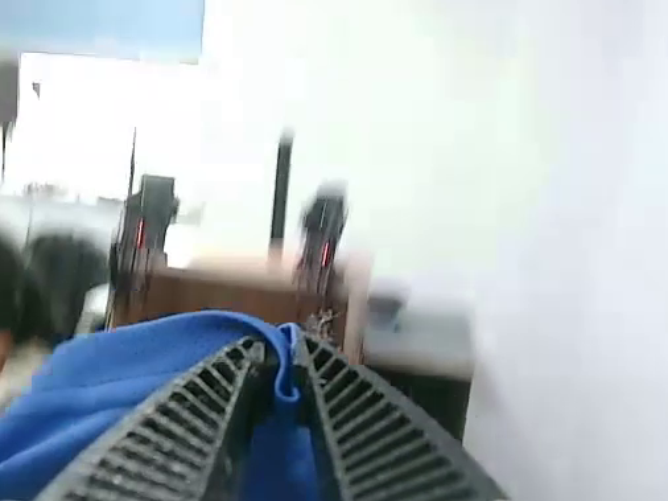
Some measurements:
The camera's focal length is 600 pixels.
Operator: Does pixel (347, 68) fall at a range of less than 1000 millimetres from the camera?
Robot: nope
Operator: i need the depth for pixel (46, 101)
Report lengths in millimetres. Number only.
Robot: 2041
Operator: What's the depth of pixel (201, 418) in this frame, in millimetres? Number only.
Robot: 99
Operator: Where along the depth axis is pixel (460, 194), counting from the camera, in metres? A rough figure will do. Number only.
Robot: 1.70
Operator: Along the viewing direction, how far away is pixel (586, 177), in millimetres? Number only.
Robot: 1294
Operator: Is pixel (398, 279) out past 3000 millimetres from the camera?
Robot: nope
